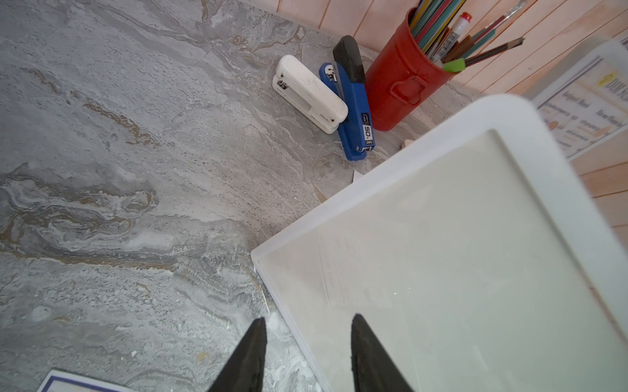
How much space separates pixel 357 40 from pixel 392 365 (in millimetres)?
489

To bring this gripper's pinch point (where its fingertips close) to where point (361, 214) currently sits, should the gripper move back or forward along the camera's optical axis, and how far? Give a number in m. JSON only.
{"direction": "forward", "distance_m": 0.036}

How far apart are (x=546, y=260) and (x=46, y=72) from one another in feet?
1.248

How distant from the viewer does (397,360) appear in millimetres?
152

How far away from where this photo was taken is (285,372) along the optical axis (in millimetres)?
210

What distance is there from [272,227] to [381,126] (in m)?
0.227

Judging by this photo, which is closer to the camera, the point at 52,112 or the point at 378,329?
the point at 378,329

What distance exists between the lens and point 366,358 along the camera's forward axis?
70mm

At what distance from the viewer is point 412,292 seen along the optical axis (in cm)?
13.0

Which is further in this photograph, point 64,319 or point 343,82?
point 343,82

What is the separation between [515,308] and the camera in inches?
3.95

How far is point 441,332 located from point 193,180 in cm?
23.7

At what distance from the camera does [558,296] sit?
3.48 inches

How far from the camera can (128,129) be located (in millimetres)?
216

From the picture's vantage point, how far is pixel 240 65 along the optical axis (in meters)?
0.285

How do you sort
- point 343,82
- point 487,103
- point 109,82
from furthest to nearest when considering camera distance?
point 343,82 > point 109,82 > point 487,103

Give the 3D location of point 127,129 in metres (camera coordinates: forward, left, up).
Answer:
(0.216, 0.177, 0.066)

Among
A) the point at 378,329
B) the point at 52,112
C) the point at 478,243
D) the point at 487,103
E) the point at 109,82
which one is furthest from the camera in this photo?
the point at 109,82

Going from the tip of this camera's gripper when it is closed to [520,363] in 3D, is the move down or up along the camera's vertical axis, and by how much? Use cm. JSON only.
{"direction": "down", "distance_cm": 2.6}

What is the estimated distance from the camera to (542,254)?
0.086 m

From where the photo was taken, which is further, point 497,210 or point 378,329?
point 378,329

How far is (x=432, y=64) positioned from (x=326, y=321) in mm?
276

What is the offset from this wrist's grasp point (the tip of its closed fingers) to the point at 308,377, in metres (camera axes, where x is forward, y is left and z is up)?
(0.121, 0.000, -0.113)

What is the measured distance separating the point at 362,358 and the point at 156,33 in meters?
0.351

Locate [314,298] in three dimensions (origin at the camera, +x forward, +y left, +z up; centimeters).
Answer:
(18.7, -0.5, -7.8)

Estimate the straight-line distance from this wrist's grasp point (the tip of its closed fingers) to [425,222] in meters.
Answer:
0.073

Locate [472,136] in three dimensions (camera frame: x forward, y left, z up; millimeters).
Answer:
(81, -61, 22)
